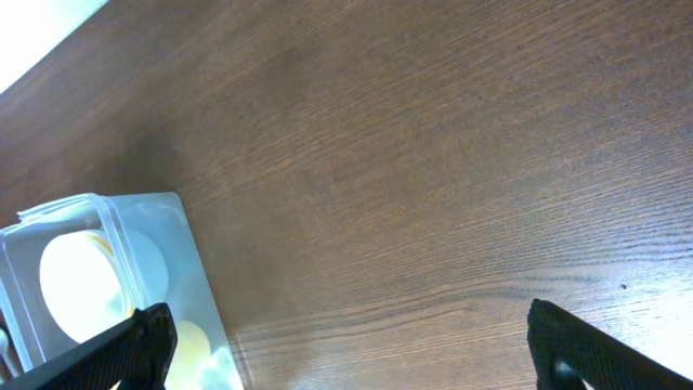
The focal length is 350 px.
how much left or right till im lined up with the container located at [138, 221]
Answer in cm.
left: 19.3 centimetres
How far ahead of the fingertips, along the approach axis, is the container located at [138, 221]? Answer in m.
0.212 metres
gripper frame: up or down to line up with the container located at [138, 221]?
down
